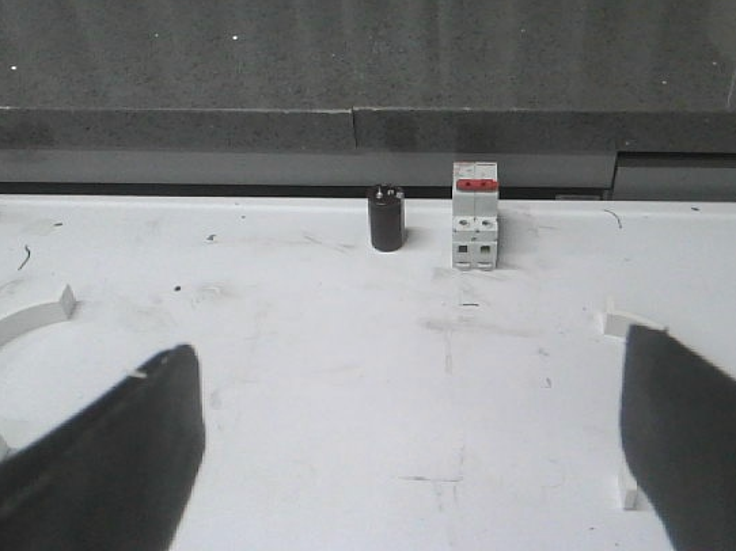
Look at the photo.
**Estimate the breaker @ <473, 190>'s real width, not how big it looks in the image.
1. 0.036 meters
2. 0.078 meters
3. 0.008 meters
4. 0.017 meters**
1

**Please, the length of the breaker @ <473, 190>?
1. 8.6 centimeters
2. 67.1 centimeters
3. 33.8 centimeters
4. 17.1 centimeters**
1

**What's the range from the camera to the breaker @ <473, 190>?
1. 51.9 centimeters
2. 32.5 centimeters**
1

